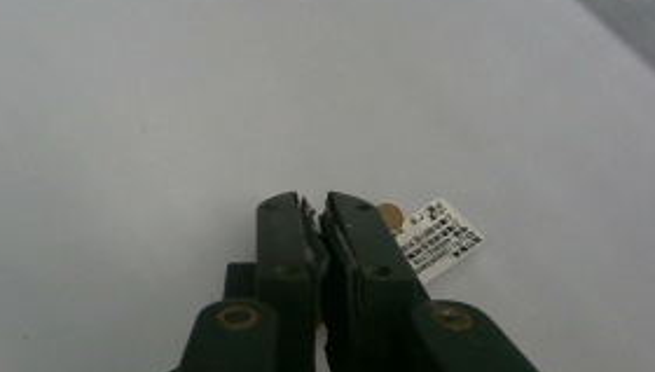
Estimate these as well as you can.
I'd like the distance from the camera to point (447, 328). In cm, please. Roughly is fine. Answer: Approx. 7 cm
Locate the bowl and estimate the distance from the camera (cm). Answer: No bowl visible
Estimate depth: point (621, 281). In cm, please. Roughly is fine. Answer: Approx. 12 cm
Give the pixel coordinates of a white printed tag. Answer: (440, 237)
